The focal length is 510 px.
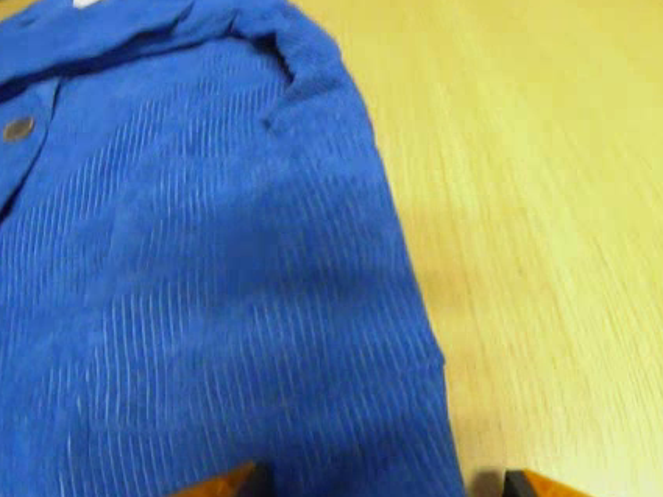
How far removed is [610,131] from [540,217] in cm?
9.4

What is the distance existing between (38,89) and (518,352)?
366 millimetres

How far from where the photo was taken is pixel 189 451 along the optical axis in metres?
0.145

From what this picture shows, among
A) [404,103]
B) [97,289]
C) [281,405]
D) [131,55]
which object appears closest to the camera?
[281,405]

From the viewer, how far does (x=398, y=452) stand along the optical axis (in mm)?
139

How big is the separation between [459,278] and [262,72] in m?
0.188

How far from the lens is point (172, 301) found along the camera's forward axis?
182mm

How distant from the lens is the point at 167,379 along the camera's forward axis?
0.162 meters

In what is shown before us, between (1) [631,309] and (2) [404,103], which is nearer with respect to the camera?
(1) [631,309]

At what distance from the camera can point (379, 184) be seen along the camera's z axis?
20.8cm

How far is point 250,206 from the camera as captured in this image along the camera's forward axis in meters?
0.210

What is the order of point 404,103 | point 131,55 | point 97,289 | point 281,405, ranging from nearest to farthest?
point 281,405 < point 97,289 < point 404,103 < point 131,55

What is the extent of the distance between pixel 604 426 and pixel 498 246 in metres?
0.089

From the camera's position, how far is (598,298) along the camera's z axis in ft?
0.568

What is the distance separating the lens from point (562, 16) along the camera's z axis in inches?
13.34

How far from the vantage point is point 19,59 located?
13.12 inches

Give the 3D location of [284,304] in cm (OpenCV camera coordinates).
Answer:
(-1.7, 2.3, 17.7)

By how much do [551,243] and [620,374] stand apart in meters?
0.068

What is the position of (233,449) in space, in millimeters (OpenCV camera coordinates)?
(-32, 71, 145)

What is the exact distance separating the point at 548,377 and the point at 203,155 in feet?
0.623

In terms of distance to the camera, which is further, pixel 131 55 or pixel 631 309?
pixel 131 55

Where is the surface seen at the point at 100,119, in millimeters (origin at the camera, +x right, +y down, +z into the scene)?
(-141, -90, 273)

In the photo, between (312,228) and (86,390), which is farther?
(312,228)
